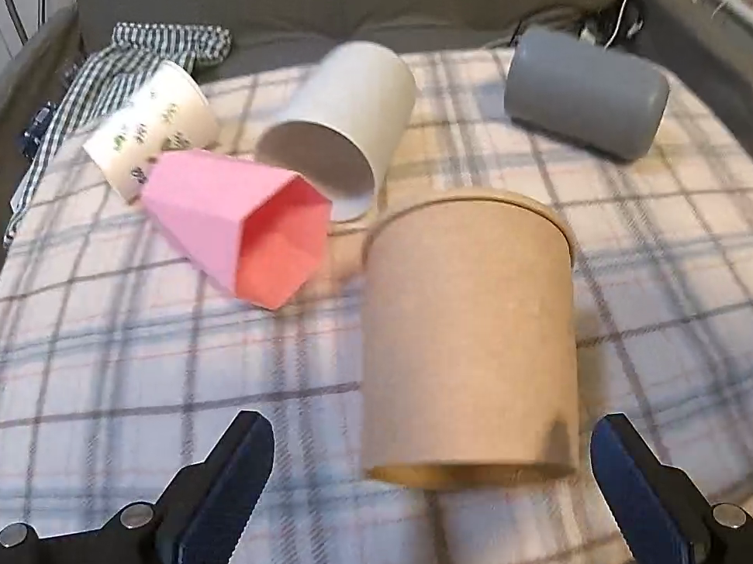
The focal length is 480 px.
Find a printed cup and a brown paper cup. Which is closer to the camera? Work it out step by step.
Printed cup: at (154, 130), depth ≈ 24.7 cm
Brown paper cup: at (472, 343), depth ≈ 13.5 cm
Compare the depths: 13.5 < 24.7
Closer to the camera: brown paper cup
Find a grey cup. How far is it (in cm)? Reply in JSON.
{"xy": [585, 95], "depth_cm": 27.0}
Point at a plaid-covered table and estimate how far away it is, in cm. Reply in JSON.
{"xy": [139, 382], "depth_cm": 20.0}
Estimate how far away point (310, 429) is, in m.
0.193
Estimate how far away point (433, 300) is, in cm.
14.3
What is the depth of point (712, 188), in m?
0.293
